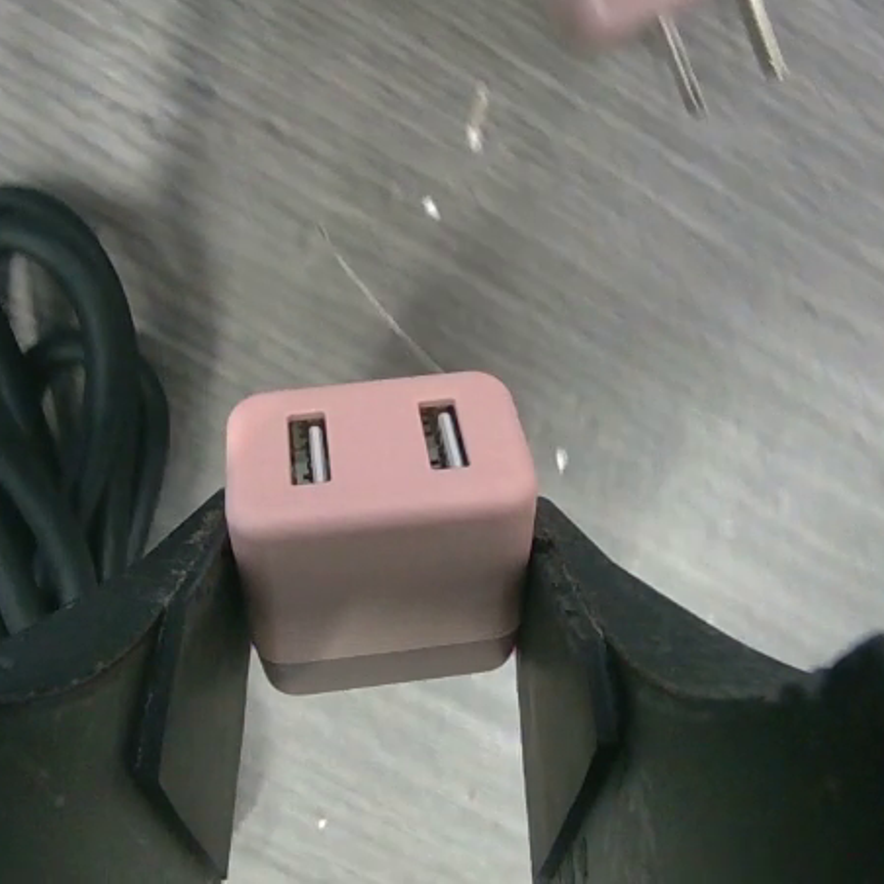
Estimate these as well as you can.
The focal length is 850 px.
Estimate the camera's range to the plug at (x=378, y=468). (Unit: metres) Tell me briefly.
About 0.110 metres from the camera.

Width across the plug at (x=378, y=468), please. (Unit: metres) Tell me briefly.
Looks like 0.038 metres.

